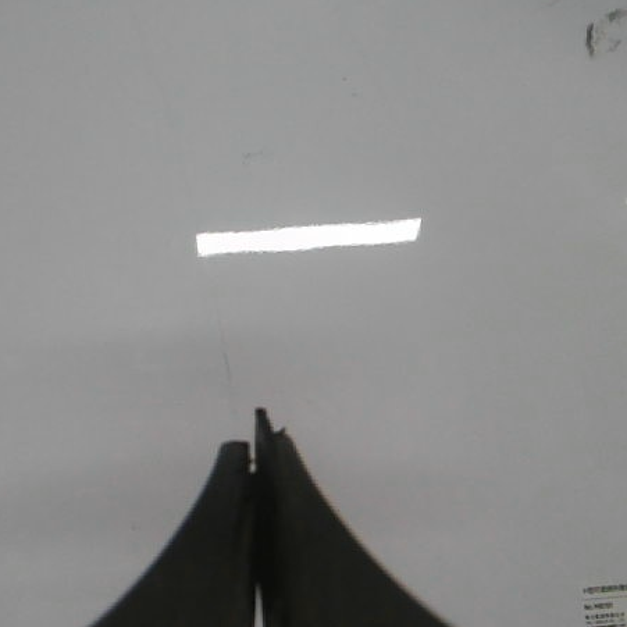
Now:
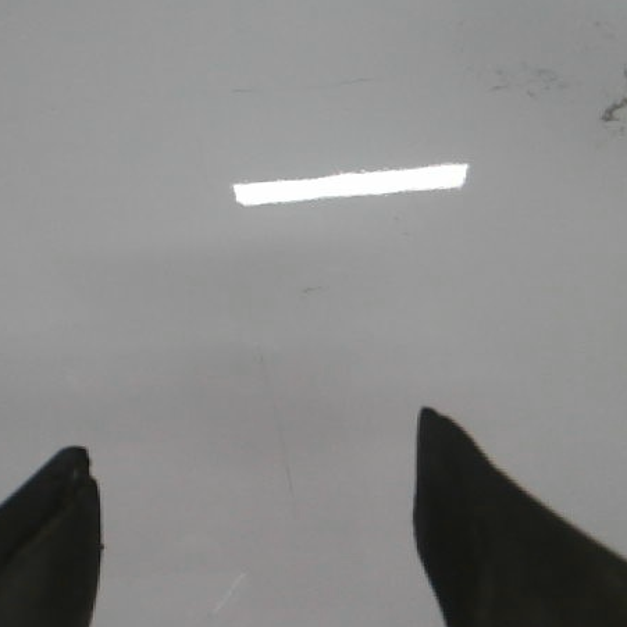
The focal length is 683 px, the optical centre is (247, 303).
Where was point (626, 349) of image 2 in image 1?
[587, 220]
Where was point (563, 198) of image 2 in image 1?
[517, 58]
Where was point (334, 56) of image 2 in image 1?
out of view
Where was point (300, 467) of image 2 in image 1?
[240, 354]
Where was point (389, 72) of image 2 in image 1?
out of view
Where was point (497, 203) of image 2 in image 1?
[448, 62]
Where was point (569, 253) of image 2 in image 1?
[524, 116]
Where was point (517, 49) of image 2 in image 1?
out of view
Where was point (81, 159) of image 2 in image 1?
[0, 7]
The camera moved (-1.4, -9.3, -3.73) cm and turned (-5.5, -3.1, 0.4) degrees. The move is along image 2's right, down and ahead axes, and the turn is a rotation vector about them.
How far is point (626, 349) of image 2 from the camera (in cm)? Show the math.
Match in image 1: (587, 220)
Lens distortion: small
Corrected for the turn = (587, 220) rotated by (5.5, 3.1, -0.4) degrees = (640, 146)
Shift in y = 146 - 349 = -203 px
Pixels from centre = 146 - 303 = -157 px
Depth = (focal length · move down - pixels from centre · move ahead) / shift = (683 · (-9.3) - (-157) · (-3.73)) / (-203) = (-6351.9 - 585.61) / (-203) = -6937.51 / (-203) = 34.2 cm
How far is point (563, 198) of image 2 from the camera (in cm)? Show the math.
Match in image 1: (517, 58)
Lens distortion: small
Corrected for the turn = (517, 58) rotated by (5.5, 3.1, -0.4) degrees = (571, -28)
Shift in y = -28 - 198 = -226 px
Pixels from centre = -28 - 303 = -331 px
Depth = (focal length · move down - pixels from centre · move ahead) / shift = (683 · (-9.3) - (-331) · (-3.73)) / (-226) = (-6351.9 - 1234.63) / (-226) = -7586.53 / (-226) = 33.6 cm
